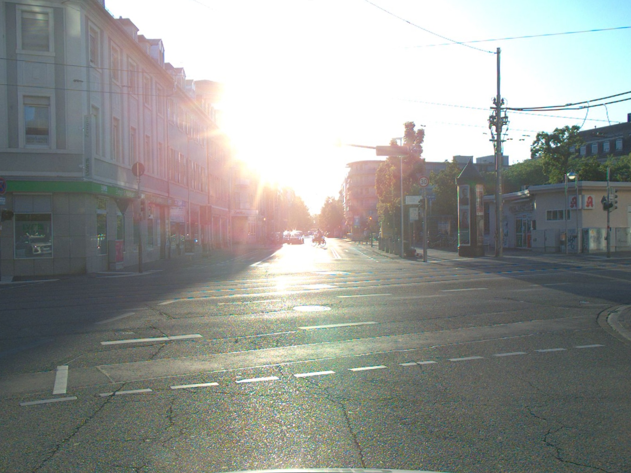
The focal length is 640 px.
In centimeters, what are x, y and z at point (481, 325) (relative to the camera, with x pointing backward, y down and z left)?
(-1052, 140, -273)

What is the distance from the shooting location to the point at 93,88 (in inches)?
1099

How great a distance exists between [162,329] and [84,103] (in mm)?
19151

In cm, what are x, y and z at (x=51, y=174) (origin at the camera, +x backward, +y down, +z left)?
(-2609, -242, 1089)

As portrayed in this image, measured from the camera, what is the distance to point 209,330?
33.2ft

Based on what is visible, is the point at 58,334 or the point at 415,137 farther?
the point at 415,137

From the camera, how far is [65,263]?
86.2 feet

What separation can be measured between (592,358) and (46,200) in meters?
23.1

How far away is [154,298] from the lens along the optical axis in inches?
607

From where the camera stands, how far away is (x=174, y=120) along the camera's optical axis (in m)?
43.8

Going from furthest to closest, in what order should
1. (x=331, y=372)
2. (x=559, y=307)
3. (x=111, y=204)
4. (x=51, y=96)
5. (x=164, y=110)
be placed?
(x=164, y=110) → (x=111, y=204) → (x=51, y=96) → (x=559, y=307) → (x=331, y=372)

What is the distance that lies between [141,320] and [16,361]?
341cm

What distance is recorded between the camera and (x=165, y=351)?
8509 millimetres

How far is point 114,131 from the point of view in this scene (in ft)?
104

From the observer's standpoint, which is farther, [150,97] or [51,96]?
[150,97]

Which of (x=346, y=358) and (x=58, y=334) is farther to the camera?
(x=58, y=334)

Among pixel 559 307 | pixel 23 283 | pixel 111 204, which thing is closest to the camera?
pixel 559 307

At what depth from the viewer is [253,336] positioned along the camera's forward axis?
9749mm

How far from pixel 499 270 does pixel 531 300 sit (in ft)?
29.1

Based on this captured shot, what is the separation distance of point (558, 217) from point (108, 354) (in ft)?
118

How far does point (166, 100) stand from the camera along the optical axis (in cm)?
4140

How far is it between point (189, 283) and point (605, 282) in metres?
12.1

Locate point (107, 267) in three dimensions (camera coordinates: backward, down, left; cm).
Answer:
(-2929, 138, 961)
